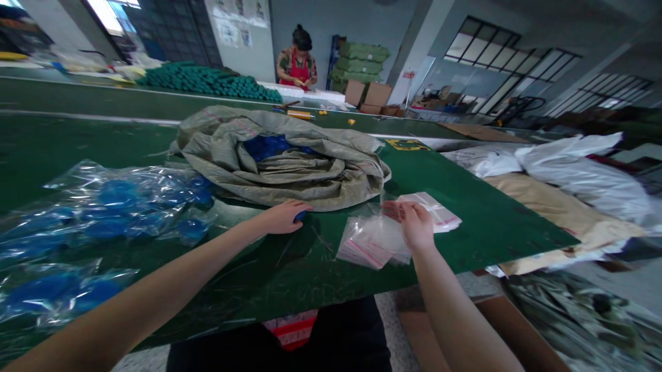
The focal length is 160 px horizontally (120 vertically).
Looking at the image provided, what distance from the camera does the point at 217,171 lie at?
0.46m

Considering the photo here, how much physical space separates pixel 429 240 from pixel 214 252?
36.7 centimetres

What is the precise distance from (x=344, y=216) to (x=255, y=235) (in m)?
0.24

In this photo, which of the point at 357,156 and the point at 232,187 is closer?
the point at 232,187

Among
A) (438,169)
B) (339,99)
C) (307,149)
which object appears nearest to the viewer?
(307,149)

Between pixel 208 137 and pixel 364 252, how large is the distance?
0.66 metres

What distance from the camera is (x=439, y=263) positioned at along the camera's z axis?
0.28 metres

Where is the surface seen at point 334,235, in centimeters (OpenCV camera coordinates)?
(-0.2, 16.0, 41.4)

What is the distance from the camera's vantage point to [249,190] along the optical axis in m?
0.44

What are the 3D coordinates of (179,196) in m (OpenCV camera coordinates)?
(-0.393, 0.029, 0.403)

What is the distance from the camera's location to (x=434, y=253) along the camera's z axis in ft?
0.93

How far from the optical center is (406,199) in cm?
51.5

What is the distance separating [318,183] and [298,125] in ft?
1.32

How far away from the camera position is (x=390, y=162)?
80.4 centimetres

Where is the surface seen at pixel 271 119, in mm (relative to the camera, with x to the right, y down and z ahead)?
(-270, -382, 675)

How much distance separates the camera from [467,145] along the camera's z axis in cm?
136.2

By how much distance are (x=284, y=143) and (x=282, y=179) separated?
1.045ft

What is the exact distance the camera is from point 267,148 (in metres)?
0.69

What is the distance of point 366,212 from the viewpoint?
0.49 m

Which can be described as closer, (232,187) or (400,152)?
(232,187)

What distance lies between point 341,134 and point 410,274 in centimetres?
81.2

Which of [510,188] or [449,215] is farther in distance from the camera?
[510,188]

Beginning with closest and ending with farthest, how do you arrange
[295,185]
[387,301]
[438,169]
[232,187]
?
1. [232,187]
2. [295,185]
3. [438,169]
4. [387,301]
